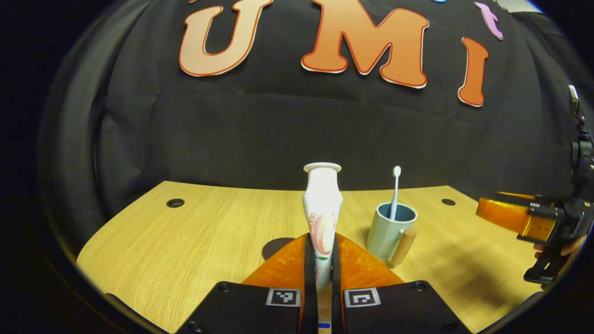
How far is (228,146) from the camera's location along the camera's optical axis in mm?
535

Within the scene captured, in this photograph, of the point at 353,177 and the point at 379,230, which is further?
the point at 353,177

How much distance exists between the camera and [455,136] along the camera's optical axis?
518 millimetres

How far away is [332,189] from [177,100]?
58.6 cm

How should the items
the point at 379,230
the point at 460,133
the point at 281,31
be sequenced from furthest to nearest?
the point at 460,133
the point at 281,31
the point at 379,230

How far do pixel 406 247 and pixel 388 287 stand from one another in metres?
0.250

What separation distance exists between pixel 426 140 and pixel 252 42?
64.6cm

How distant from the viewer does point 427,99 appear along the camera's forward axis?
1.518 feet

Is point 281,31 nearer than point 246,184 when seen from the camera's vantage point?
Yes

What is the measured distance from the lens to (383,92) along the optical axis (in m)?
0.460

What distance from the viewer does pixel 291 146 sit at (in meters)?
0.536

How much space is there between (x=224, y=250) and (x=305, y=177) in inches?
13.61

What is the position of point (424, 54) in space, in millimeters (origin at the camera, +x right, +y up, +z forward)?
(384, 399, 391)

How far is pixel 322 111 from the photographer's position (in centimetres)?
49.4

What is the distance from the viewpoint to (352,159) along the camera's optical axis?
0.557m

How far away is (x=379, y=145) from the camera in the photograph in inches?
20.91

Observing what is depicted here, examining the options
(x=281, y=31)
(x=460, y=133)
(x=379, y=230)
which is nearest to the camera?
(x=379, y=230)

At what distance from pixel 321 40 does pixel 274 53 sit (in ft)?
0.433

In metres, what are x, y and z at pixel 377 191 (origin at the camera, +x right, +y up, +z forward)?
(0.277, -0.100, 0.614)

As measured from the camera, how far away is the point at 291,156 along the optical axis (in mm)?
550

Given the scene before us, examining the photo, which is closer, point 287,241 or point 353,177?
point 287,241

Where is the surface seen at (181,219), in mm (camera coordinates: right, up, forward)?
(-291, -150, 394)

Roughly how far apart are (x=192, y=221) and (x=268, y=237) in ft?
0.641
